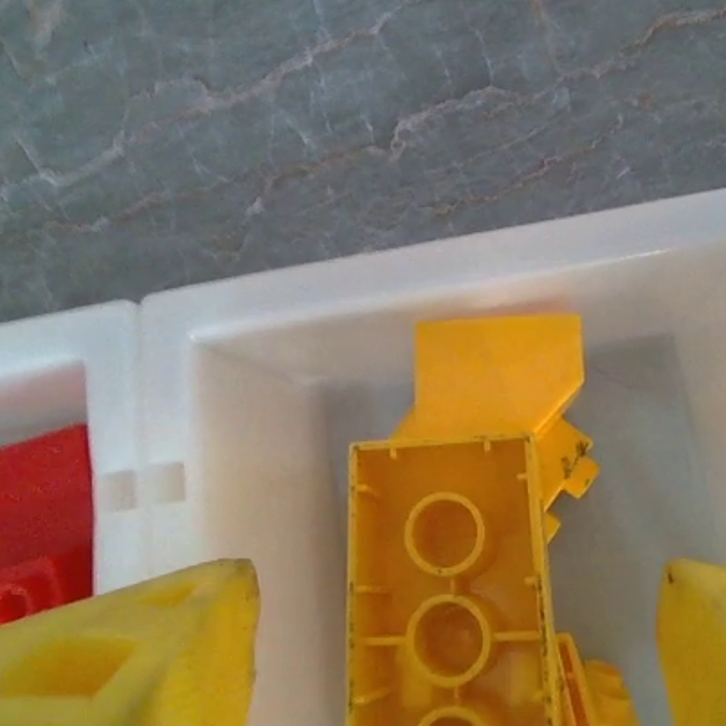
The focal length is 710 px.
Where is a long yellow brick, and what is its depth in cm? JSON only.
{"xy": [447, 588], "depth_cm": 12.0}
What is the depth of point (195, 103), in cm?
23.0
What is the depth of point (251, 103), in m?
0.227
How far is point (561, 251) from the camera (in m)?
0.122
